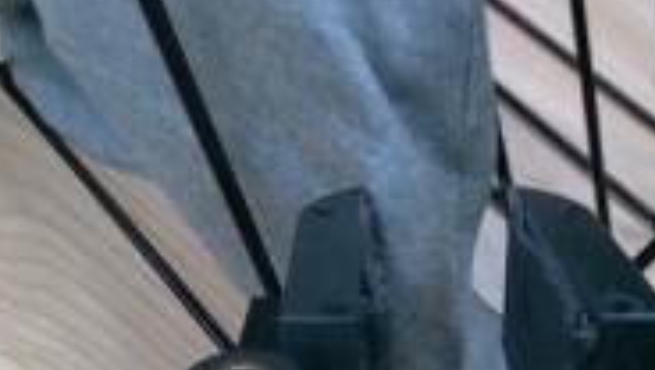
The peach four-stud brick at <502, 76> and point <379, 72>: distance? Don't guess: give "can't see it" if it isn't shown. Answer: can't see it
